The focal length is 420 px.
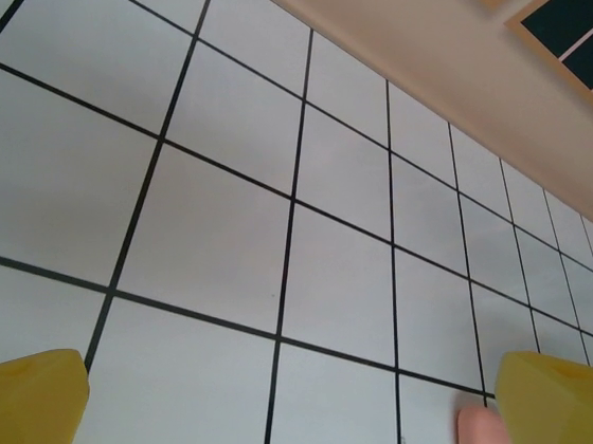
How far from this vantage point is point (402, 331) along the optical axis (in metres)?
0.32

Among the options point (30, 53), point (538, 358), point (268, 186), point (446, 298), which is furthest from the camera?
point (446, 298)

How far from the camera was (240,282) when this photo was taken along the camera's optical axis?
25.1cm

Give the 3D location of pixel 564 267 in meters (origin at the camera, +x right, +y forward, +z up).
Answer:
(0.334, 0.525, -0.057)

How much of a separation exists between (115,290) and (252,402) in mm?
94

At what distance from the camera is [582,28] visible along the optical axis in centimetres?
41.9

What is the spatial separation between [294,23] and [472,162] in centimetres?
25.7

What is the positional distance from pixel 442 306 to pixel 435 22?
11.16 inches

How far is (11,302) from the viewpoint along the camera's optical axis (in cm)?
18.0

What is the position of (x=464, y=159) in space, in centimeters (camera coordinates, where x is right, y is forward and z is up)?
(19.1, 48.0, 7.2)

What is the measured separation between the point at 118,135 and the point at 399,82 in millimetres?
342

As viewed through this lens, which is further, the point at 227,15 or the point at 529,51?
the point at 529,51

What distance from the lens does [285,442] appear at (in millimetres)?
229

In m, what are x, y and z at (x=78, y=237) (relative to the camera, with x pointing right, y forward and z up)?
(-0.109, 0.207, -0.008)

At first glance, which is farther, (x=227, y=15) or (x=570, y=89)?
(x=570, y=89)

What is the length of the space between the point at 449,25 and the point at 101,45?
0.34 m

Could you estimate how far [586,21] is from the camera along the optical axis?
1.356 ft

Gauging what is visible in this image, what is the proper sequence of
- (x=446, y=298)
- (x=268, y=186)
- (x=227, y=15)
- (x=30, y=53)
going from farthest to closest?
1. (x=446, y=298)
2. (x=227, y=15)
3. (x=268, y=186)
4. (x=30, y=53)

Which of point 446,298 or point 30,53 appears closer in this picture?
point 30,53

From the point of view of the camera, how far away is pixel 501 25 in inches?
16.62

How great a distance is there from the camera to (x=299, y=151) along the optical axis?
324 millimetres

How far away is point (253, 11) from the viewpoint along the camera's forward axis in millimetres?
360

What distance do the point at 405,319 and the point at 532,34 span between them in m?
0.33
